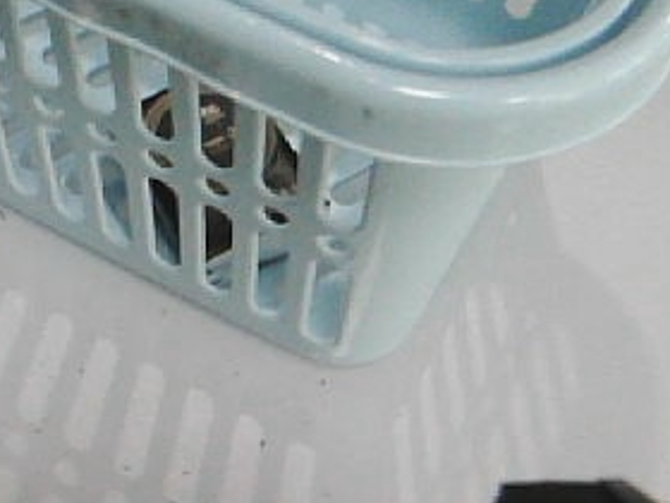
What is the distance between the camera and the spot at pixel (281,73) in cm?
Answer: 24.4
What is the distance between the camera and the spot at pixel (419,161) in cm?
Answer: 25.0
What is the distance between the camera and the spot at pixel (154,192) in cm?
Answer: 38.4
